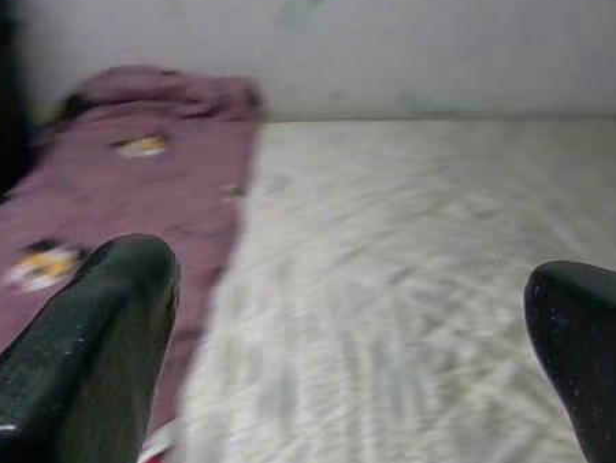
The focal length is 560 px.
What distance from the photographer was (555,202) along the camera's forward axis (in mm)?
1023

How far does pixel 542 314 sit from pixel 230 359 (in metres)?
0.60

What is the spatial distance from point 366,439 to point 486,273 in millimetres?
363

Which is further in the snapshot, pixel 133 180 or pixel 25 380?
pixel 133 180

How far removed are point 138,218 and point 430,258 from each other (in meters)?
0.48

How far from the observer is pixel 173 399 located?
0.58 meters

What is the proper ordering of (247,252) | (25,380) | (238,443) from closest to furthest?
1. (25,380)
2. (238,443)
3. (247,252)

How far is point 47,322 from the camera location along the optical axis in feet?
0.23

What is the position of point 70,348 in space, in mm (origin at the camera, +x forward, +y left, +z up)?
(65, 28, -14)

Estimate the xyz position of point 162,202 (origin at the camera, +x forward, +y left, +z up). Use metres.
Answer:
(0.972, 0.253, 0.051)

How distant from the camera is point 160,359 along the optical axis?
0.315 ft

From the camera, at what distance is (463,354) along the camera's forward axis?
0.67 m

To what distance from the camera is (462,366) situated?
646 millimetres

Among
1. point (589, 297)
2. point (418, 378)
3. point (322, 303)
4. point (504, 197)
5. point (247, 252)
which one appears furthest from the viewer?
point (504, 197)

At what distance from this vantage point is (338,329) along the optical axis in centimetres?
71.0

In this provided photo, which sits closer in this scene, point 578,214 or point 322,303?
point 322,303

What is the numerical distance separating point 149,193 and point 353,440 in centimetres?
62.1

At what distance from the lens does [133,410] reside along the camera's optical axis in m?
0.08

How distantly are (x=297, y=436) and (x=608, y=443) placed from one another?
0.52 m

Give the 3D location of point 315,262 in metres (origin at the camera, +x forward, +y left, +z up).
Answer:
(0.849, -0.011, -0.047)

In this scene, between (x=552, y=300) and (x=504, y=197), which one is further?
(x=504, y=197)

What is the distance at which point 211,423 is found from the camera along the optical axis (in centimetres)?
57.8

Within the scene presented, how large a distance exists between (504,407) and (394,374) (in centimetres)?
12.3
